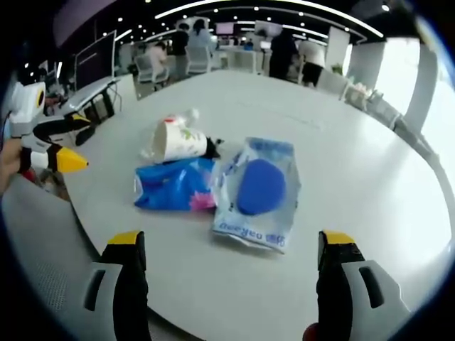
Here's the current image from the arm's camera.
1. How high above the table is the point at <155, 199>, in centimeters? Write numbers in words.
two centimetres
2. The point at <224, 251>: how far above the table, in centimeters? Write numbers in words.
zero centimetres
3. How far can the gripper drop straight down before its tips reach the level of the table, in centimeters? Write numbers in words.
seven centimetres
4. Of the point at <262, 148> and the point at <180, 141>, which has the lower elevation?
the point at <262, 148>
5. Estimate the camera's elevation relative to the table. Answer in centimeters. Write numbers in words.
twenty centimetres
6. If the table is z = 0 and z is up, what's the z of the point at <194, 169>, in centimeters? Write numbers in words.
four centimetres
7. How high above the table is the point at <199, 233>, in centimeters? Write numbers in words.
zero centimetres
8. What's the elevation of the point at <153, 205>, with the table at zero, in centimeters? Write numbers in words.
two centimetres
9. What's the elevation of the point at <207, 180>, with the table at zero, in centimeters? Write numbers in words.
three centimetres
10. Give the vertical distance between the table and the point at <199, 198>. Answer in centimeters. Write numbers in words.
three centimetres
